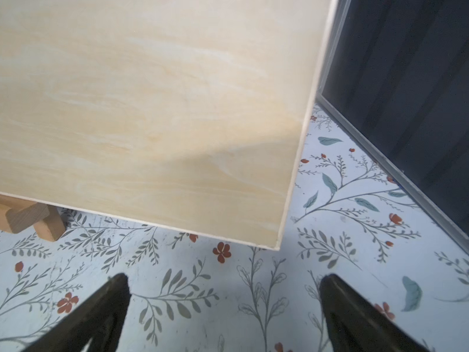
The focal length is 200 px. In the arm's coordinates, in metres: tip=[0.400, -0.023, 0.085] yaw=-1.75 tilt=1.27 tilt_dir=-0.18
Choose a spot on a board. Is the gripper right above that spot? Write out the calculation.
Board: at (132, 109)
Spot straight below the gripper: (229, 322)
Offset right in the picture ≈ -0.057 m
Offset up in the picture ≈ 0.074 m
Picture right, in the arm's axes = (cos(yaw), sin(yaw)) = (cos(-1.75), sin(-1.75)) = (-0.178, -0.984)
Picture up, in the arm's axes = (-sin(yaw), cos(yaw)) = (0.984, -0.178)
Move = offset right × picture right + offset up × picture up = -0.057 × (-0.178, -0.984) + 0.074 × (0.984, -0.178) = (0.083, 0.043) m
Goal = tip + move = (0.400, -0.023) + (0.083, 0.043) = (0.483, 0.020) m
Length of the move = √(0.083² + 0.043²) = 0.093 m
Lined up (within 0.02 m)? 0.093 ≥ 0.02, so no
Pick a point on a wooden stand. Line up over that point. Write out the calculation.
Wooden stand: at (6, 213)
Spot straight below the gripper: (229, 322)
Offset right in the picture ≈ -0.162 m
Offset up in the picture ≈ 0.050 m
Picture right, in the arm's axes = (cos(yaw), sin(yaw)) = (cos(-1.75), sin(-1.75)) = (-0.178, -0.984)
Picture up, in the arm's axes = (-sin(yaw), cos(yaw)) = (0.984, -0.178)
Move = offset right × picture right + offset up × picture up = -0.162 × (-0.178, -0.984) + 0.050 × (0.984, -0.178) = (0.078, 0.151) m
Goal = tip + move = (0.400, -0.023) + (0.078, 0.151) = (0.478, 0.128) m
Length of the move = √(0.078² + 0.151²) = 0.170 m
Lined up before the move (within 0.02 m)? 0.170 ≥ 0.02, so no
